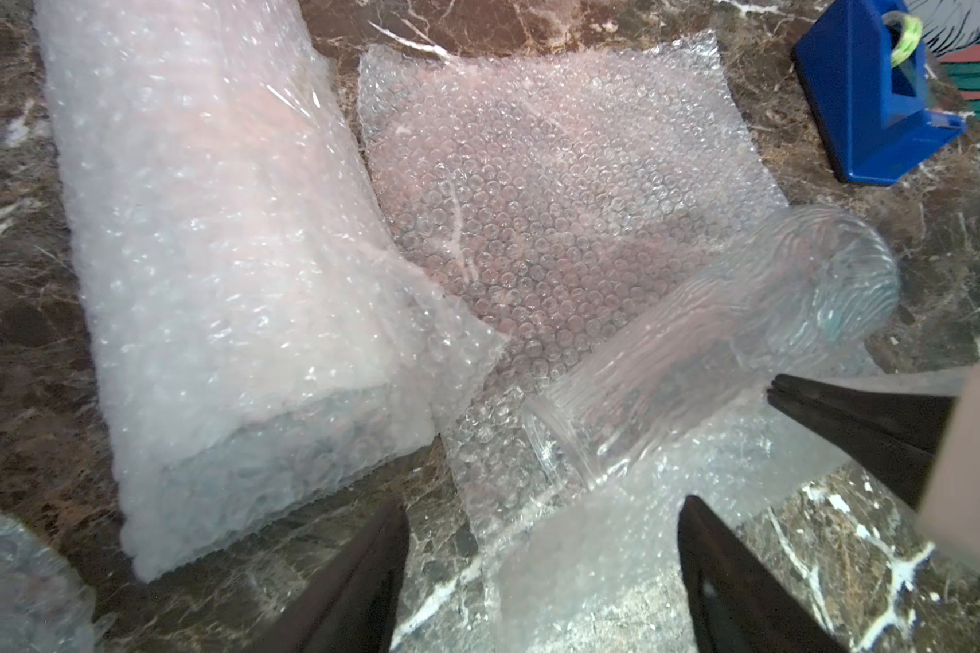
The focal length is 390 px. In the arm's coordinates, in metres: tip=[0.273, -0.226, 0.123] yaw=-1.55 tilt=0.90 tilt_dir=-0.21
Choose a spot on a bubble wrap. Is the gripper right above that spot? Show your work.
Bubble wrap: at (536, 191)
Spot straight below the gripper: (480, 495)
Offset right in the image ~ 0.026 m
Offset up in the image ~ 0.173 m
Image right, in the arm's axes = (cos(yaw), sin(yaw)) = (cos(-1.55), sin(-1.55)) = (0.021, -1.000)
Image up, in the arm's axes = (-sin(yaw), cos(yaw)) = (1.000, 0.021)
Move = offset right * image right + offset up * image up = 0.026 * (0.021, -1.000) + 0.173 * (1.000, 0.021) = (0.174, -0.022) m
Goal = tip + move = (0.273, -0.226) + (0.174, -0.022) = (0.447, -0.248) m
Length of the move = sqrt(0.174**2 + (-0.022)**2) = 0.175 m
Lined up (within 0.02 m)? 0.175 >= 0.02, so no
